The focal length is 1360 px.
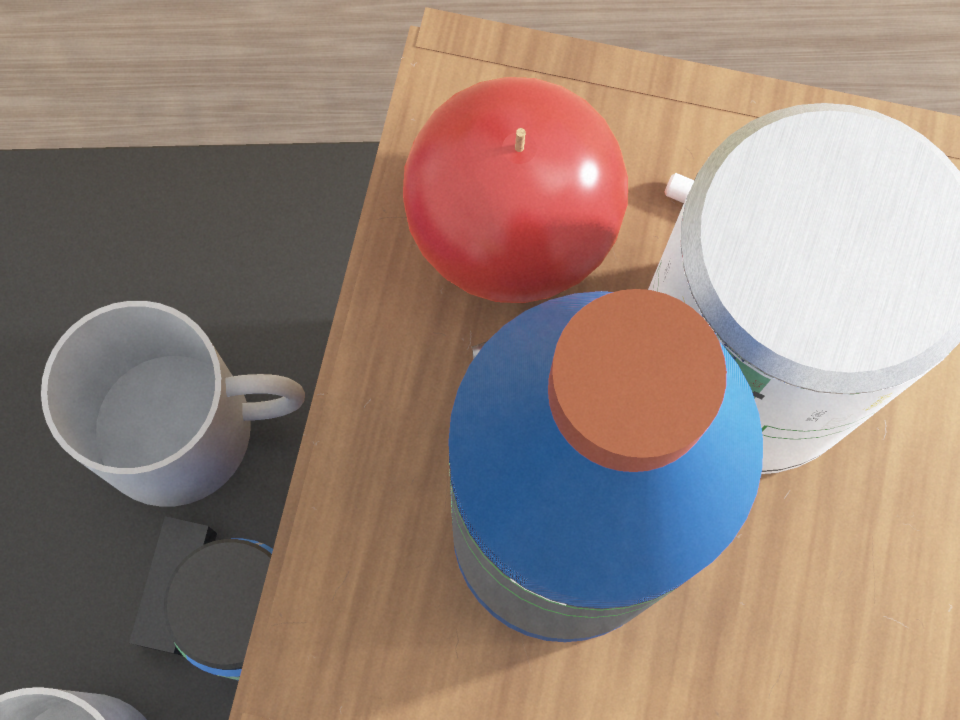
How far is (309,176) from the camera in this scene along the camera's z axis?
81.6 cm

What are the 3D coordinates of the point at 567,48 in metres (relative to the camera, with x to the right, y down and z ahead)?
(0.029, -0.105, 0.456)

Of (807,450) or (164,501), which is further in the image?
(164,501)

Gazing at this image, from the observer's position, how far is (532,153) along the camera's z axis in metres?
0.379

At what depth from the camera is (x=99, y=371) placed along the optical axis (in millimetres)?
746

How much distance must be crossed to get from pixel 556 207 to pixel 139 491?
1.335 ft

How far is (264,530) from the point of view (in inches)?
29.87

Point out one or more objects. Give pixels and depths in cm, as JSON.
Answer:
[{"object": "can", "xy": [821, 267], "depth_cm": 32.0}, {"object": "mug", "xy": [154, 403], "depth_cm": 77.3}]

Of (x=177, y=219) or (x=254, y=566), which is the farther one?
(x=177, y=219)

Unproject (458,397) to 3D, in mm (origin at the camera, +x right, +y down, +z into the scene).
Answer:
(-5, 8, 289)

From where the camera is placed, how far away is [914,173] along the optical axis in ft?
1.073

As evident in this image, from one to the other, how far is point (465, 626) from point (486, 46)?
192mm

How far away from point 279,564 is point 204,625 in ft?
0.799

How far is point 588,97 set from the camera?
45.2 centimetres

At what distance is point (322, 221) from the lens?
2.651 ft

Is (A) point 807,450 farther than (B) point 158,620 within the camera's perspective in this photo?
No

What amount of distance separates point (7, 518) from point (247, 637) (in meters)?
0.203

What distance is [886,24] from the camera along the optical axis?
91.7 centimetres
